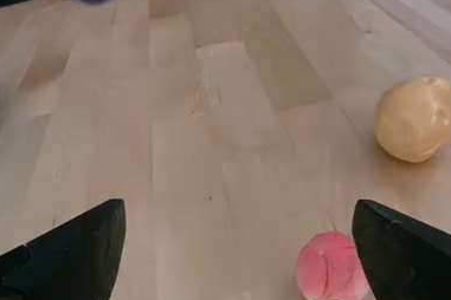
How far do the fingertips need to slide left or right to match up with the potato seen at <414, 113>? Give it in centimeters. 10.4 centimeters right.
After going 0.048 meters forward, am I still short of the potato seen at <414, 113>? Yes.
